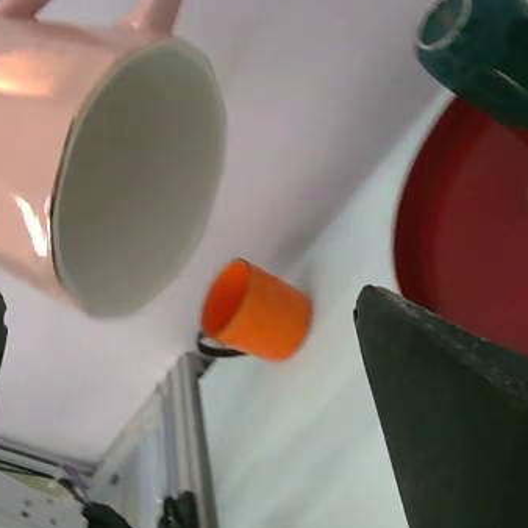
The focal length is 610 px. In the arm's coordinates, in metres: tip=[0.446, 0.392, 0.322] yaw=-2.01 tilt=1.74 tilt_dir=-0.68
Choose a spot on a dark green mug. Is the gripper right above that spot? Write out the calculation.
Dark green mug: at (516, 61)
Going straight down, the gripper lands: right of the image
Error right in the image ≈ 0.098 m (measured parallel to the ground, though from here the point appears left of the landing spot)
Error up in the image ≈ 0.307 m
Image right, in the arm's axes = (cos(yaw), sin(yaw)) = (cos(-2.01), sin(-2.01)) = (-0.425, -0.905)
Image up, in the arm's axes = (-sin(yaw), cos(yaw)) = (0.905, -0.425)
Move = error right × image right + error up × image up = 0.098 × (-0.425, -0.905) + 0.307 × (0.905, -0.425) = (0.236, -0.219) m
New position = tip + move = (0.446, 0.392) + (0.236, -0.219) = (0.682, 0.173) m
Length of the move = √(0.236² + (-0.219)²) = 0.322 m
Lined up (within 0.02 m)? 0.322 ≥ 0.02, so no
